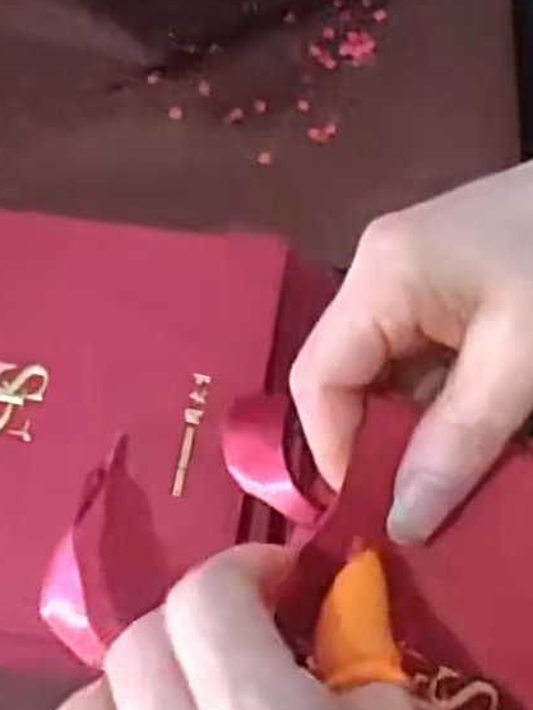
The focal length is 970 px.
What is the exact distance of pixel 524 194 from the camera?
23.1 centimetres

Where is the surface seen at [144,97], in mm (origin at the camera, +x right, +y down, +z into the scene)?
(-55, -118, 444)

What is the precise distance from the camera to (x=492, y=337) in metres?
0.223

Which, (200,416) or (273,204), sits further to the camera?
(273,204)

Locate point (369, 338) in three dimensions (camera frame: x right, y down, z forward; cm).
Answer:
(2.4, -0.4, 22.7)

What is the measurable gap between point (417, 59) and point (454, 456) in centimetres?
27.3

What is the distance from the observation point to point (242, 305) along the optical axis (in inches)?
13.11

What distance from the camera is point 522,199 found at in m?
0.230

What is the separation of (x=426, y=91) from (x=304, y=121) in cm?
6.0

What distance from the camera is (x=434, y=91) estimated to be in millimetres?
443

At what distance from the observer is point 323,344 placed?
9.10 inches

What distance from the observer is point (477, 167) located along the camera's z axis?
0.425m

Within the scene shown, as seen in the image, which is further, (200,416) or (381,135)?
(381,135)

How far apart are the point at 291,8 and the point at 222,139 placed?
0.255 feet

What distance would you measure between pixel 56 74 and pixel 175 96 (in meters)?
0.061

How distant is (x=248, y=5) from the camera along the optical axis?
0.453 m

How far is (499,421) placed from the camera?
0.738 ft

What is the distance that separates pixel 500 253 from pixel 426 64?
0.838 ft

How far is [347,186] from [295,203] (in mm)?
24

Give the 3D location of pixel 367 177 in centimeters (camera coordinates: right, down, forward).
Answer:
(4.5, -7.9, 42.5)
